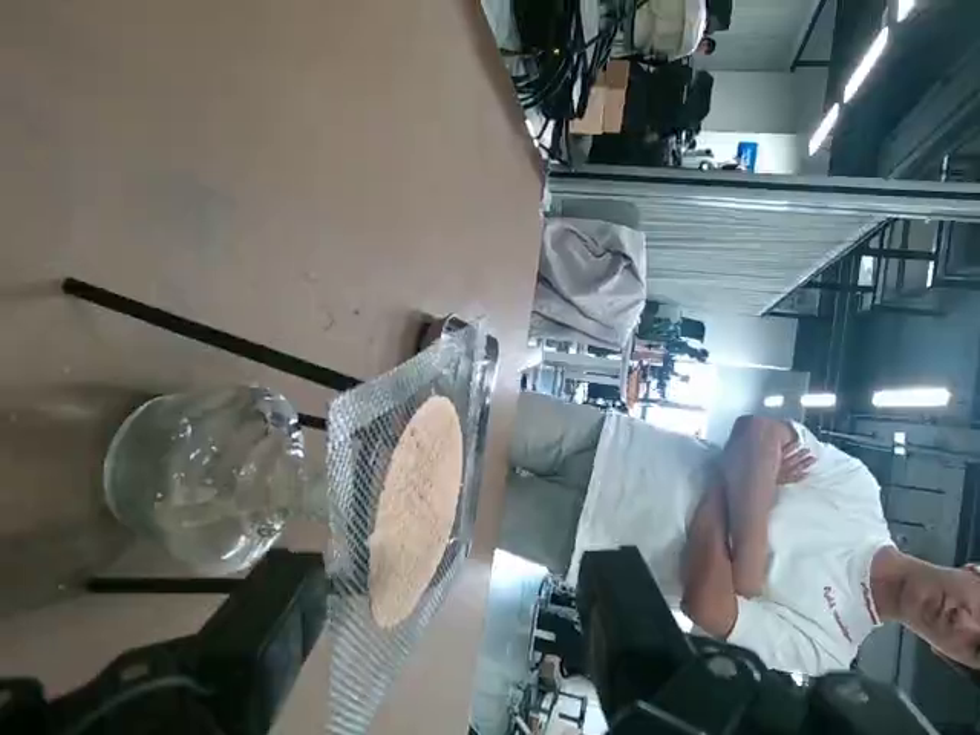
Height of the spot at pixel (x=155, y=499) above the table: 3 centimeters
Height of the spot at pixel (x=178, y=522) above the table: 4 centimeters
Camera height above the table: 20 centimeters
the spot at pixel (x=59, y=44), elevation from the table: 0 centimeters
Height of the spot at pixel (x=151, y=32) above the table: 0 centimeters
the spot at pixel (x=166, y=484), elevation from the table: 4 centimeters
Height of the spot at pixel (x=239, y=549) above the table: 6 centimeters
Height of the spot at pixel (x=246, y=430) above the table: 5 centimeters
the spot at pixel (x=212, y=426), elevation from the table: 4 centimeters
